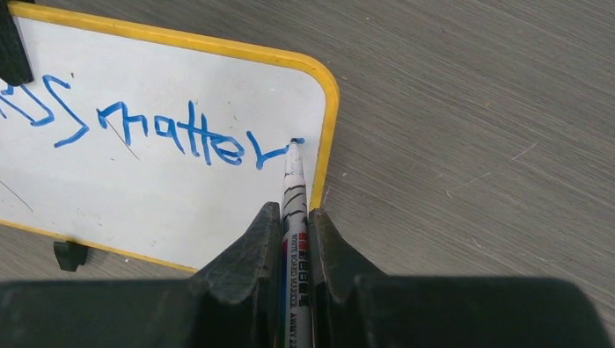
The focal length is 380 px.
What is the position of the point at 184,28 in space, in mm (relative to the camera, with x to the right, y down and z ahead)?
(-120, -142, 365)

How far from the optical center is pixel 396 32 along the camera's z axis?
36.1 centimetres

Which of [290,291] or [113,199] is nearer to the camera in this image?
[290,291]

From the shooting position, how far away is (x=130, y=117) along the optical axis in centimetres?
20.9

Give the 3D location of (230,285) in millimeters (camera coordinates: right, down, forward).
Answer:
(-15, 22, 76)

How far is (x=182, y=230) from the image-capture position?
27.6cm

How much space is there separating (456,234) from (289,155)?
0.729ft

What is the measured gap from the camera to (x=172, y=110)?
19.8 cm

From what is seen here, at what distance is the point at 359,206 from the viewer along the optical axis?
1.124 ft

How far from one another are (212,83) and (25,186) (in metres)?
0.196

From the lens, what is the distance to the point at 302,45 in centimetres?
36.1

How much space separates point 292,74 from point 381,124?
0.648ft

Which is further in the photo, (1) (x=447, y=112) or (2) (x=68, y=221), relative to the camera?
(1) (x=447, y=112)

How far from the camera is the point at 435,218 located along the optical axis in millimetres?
341

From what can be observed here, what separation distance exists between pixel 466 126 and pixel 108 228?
0.319 meters

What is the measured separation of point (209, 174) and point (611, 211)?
13.78 inches

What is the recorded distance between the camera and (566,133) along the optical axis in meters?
0.347

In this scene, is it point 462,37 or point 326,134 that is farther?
point 462,37

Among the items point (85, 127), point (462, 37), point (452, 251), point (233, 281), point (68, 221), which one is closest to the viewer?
point (233, 281)

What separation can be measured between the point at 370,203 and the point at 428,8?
196mm

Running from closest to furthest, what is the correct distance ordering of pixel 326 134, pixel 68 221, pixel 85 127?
pixel 326 134 < pixel 85 127 < pixel 68 221

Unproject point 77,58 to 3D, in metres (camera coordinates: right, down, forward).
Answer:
(-0.115, -0.058, 0.186)

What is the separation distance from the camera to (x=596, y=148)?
0.345 meters
